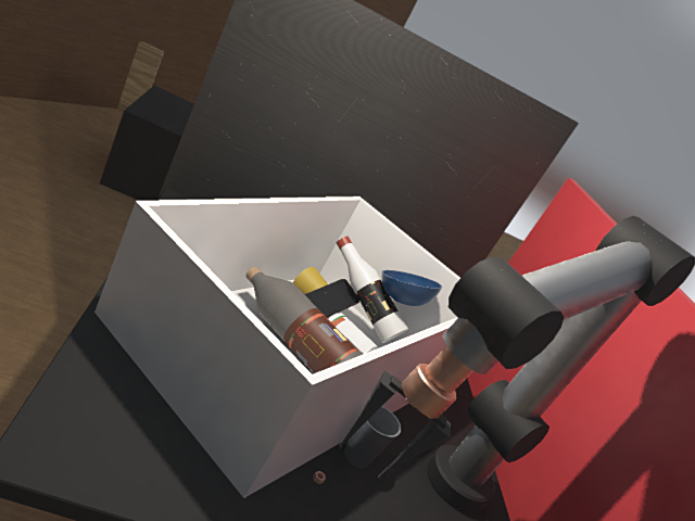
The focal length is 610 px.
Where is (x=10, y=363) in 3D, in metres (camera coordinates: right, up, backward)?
(-1.079, -0.329, -1.958)

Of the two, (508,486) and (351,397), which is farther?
(508,486)

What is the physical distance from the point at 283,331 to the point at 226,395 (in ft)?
0.980

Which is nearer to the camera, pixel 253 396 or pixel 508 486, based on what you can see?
pixel 253 396

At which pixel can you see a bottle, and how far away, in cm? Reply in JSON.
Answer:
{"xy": [300, 322], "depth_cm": 111.8}

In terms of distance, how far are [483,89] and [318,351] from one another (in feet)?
2.374

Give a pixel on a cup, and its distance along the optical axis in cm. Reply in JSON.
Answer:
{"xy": [370, 439], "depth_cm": 96.2}

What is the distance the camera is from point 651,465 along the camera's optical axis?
93.5 centimetres

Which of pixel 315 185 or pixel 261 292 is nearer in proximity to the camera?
pixel 261 292

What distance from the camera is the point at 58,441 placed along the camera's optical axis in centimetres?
77.9

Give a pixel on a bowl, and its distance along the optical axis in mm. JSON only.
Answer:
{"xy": [408, 290], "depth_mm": 1190}

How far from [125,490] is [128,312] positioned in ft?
0.936

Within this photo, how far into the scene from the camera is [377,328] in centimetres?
123.7

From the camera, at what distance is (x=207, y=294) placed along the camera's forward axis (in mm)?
845

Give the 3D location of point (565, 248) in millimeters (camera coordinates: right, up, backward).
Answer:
(492, 28, -1392)

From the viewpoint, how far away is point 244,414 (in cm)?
82.5

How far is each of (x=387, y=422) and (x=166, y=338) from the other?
381 mm

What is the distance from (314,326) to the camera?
1.114 meters

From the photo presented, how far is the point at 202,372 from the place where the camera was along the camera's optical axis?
86.7cm

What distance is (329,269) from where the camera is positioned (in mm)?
1458
